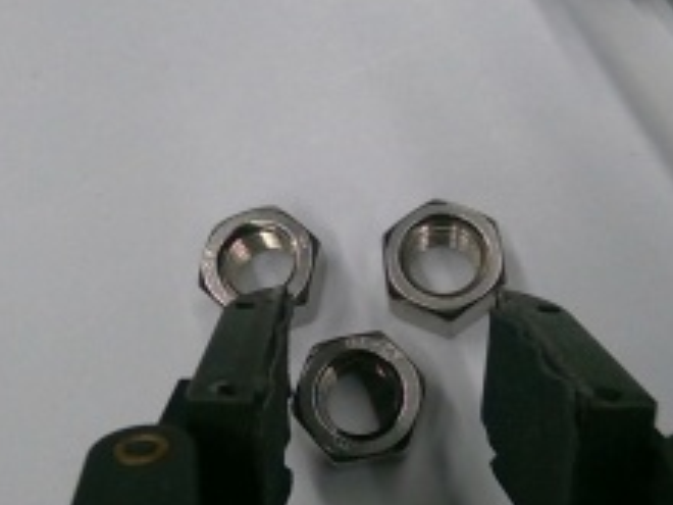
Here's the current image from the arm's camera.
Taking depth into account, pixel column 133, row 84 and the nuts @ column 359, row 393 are 8.5 cm apart.
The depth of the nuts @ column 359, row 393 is 11.7 cm.
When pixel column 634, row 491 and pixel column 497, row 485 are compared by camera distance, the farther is pixel column 497, row 485.
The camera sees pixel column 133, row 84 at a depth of 14.9 cm.
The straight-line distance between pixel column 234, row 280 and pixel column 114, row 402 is 3.2 cm.
